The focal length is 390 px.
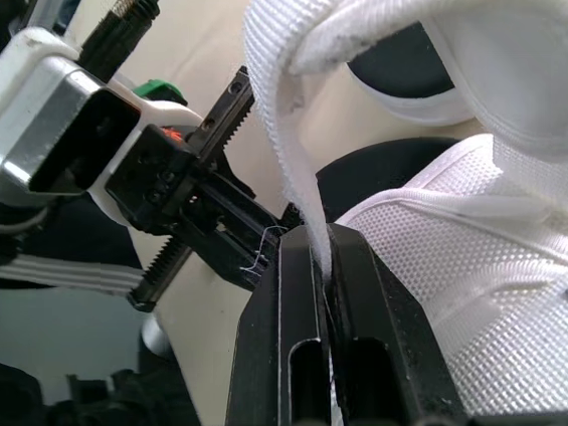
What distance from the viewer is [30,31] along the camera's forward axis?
0.114 meters

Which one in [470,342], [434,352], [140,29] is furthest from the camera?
[140,29]

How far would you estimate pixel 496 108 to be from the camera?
0.232 ft

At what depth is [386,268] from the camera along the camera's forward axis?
0.261 ft

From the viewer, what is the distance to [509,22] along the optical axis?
59mm

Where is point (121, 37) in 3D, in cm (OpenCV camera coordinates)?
(-5.8, -6.3, 14.1)

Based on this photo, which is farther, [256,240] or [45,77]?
[256,240]

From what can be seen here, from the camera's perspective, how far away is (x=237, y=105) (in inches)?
6.82

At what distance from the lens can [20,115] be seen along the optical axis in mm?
113

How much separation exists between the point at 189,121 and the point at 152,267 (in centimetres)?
7.3

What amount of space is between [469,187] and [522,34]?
2.44 inches

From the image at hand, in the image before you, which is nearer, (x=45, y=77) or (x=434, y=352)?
(x=434, y=352)

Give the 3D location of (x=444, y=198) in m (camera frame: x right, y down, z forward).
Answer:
(0.046, -0.004, 0.111)

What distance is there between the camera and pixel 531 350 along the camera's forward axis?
0.076 meters

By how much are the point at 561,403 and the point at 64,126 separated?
0.444ft

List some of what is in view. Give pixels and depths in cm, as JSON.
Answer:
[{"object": "strap", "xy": [278, 126], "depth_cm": 6.4}]

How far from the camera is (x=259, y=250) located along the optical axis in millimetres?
146
